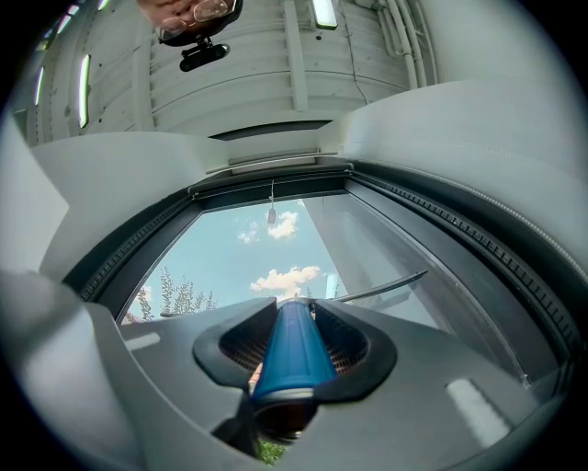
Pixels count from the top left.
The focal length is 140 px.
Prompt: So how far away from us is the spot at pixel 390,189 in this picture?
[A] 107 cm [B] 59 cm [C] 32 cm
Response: [C] 32 cm

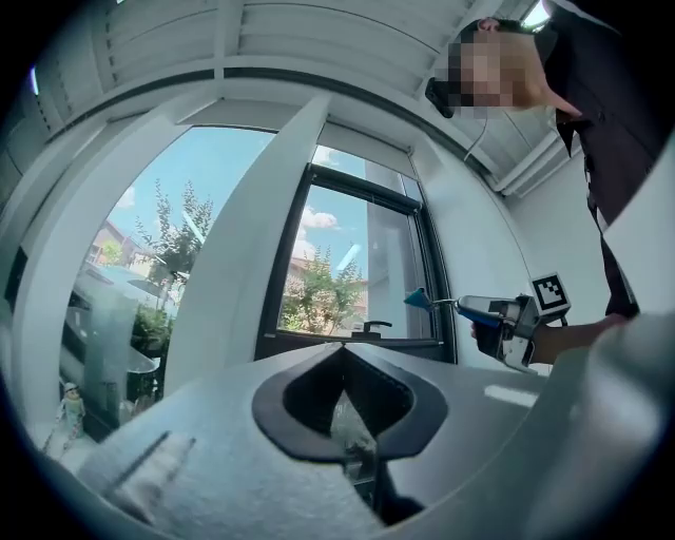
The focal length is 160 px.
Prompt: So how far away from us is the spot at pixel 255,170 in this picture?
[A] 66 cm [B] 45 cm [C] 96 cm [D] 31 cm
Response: [D] 31 cm

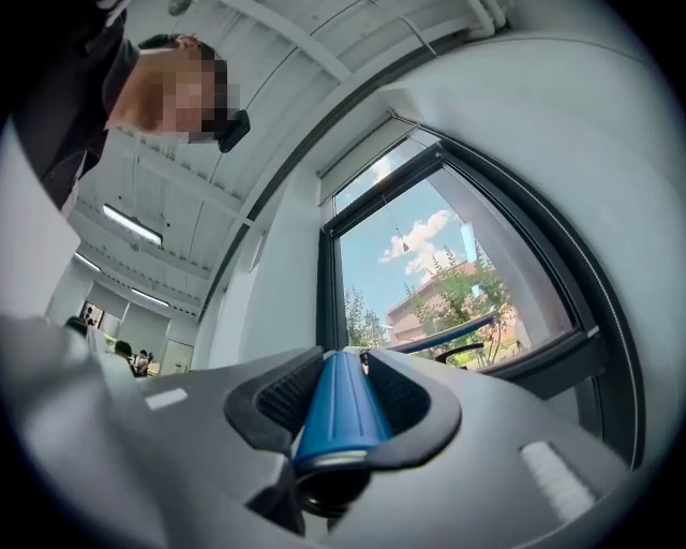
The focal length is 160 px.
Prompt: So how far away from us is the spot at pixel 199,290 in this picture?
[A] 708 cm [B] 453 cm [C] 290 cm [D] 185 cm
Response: [C] 290 cm

